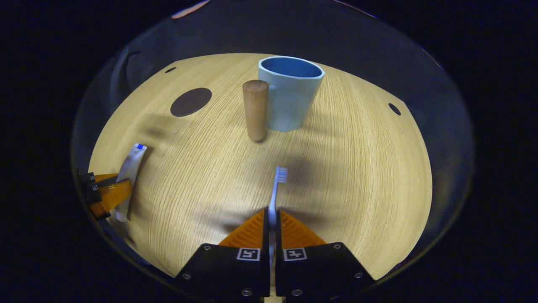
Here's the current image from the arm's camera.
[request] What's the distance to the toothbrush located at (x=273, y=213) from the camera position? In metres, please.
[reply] 0.134 m
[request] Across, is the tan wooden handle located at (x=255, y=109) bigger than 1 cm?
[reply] yep
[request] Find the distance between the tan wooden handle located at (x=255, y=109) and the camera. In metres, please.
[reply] 0.116 m
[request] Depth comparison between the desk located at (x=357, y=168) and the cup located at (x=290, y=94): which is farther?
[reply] the desk
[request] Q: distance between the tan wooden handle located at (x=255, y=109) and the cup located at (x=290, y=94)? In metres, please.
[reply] 0.047 m
